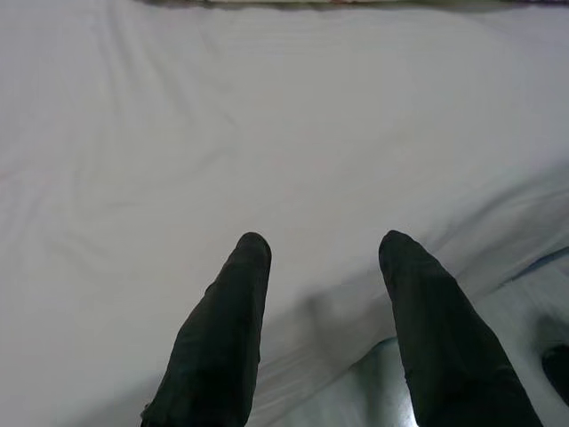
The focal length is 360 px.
1. Distance of the point at (429, 229) from the lens, in cm?
The point at (429, 229) lies at roughly 27.3 cm from the camera.
2. Estimate, in the real 3D scene, the distance from the point at (287, 93) to the point at (88, 76). Use cm.
The Euclidean distance from the point at (287, 93) to the point at (88, 76) measures 28.1 cm.
3. Out of the point at (88, 76) and the point at (287, 93), which one is the farther away?
Of the point at (88, 76) and the point at (287, 93), the one with the larger depth is the point at (88, 76).
4. Which has more distance from the camera: the point at (37, 156) or the point at (372, 117)?
Out of the point at (372, 117) and the point at (37, 156), the one further from the camera is the point at (37, 156).
